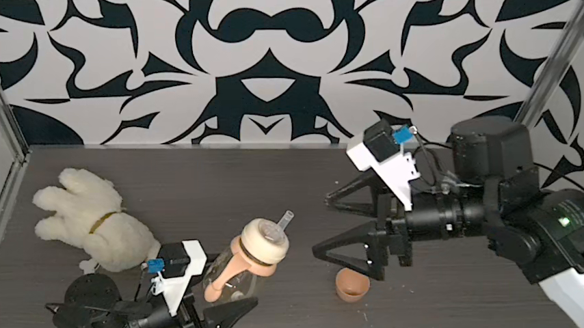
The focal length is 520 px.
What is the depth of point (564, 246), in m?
0.444
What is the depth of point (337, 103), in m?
1.187
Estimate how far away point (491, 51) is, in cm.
108.3
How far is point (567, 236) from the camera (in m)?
0.449
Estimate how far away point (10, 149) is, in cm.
124.2
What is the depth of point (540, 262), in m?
0.464
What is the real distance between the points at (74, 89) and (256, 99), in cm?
40.2
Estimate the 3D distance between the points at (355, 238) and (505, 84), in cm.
82.1
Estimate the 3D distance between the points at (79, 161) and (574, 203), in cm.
105.8
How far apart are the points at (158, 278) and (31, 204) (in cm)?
51.7
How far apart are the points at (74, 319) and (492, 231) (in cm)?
42.4
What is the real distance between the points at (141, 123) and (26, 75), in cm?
26.4
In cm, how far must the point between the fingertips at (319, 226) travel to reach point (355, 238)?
8.1
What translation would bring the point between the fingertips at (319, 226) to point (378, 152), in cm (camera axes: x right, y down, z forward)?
4.9, -8.0, -7.9
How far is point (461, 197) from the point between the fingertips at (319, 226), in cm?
15.7
